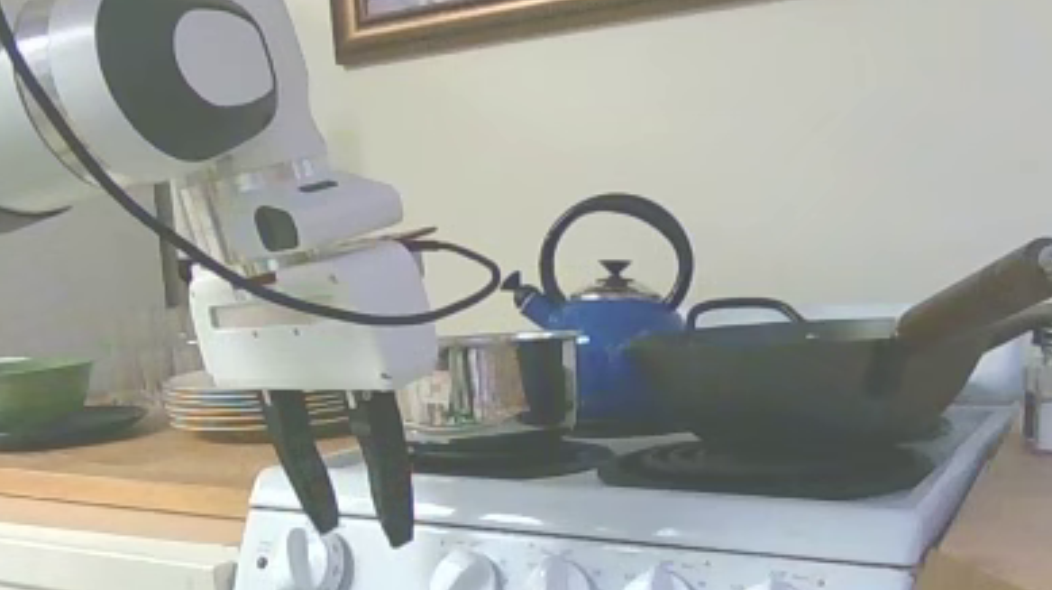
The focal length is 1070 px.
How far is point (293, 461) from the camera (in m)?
0.66
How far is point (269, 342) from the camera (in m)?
0.62
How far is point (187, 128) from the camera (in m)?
0.48
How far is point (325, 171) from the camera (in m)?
0.59
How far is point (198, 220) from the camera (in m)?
0.57
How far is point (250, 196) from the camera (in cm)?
56.3
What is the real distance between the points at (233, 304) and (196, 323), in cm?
4.8
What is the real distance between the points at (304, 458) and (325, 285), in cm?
14.4
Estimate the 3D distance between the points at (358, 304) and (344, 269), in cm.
1.9
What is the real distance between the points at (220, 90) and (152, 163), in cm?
4.6
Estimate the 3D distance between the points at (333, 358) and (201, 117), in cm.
14.9
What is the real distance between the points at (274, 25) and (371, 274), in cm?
14.6
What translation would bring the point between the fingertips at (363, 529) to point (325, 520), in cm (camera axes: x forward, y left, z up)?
1.7, 2.7, 0.3
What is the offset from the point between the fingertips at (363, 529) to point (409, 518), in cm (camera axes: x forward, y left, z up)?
-2.4, -3.2, 0.9
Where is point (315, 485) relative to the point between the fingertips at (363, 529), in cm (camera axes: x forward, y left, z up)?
1.1, 3.3, 2.5
